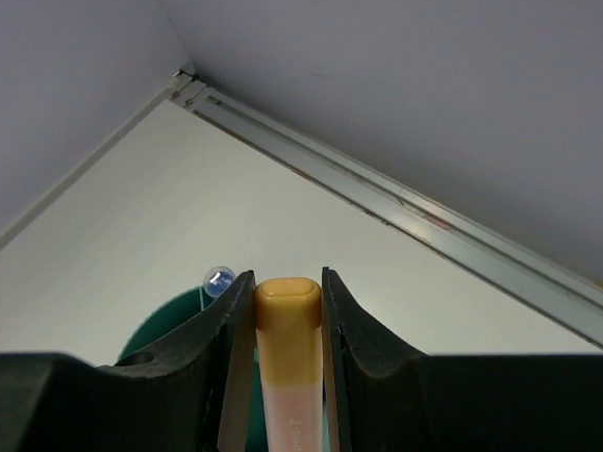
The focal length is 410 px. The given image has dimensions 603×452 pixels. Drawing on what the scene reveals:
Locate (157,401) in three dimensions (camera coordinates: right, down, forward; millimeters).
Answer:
(-17, 21, 50)

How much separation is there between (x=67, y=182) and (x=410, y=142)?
0.416 meters

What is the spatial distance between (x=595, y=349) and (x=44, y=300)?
501 mm

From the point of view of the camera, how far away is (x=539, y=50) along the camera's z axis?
0.237m

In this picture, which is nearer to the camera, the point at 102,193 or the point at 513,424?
the point at 513,424

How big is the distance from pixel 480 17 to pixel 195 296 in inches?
10.21

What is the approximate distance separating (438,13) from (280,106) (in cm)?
26.3

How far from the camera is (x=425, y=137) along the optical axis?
36.5 centimetres

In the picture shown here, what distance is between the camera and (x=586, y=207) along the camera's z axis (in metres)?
0.302

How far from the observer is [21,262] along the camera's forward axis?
0.458 metres

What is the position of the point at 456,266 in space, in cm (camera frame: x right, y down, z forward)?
(13.4, 3.5, 35.3)

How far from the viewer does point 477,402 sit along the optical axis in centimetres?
3.1

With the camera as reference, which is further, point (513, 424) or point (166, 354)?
point (166, 354)

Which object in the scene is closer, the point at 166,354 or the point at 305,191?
the point at 166,354

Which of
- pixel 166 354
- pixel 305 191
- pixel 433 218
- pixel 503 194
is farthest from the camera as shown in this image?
pixel 305 191

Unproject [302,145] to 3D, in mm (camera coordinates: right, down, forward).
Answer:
(1, -92, 472)

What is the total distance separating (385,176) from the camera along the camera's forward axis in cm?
43.3

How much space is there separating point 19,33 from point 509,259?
0.529 meters

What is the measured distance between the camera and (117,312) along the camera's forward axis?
0.399m

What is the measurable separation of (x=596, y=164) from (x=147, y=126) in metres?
0.480

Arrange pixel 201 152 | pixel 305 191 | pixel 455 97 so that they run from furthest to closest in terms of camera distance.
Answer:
1. pixel 201 152
2. pixel 305 191
3. pixel 455 97

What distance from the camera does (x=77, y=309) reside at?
1.346 feet

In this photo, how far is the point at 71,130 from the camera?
1.689 feet
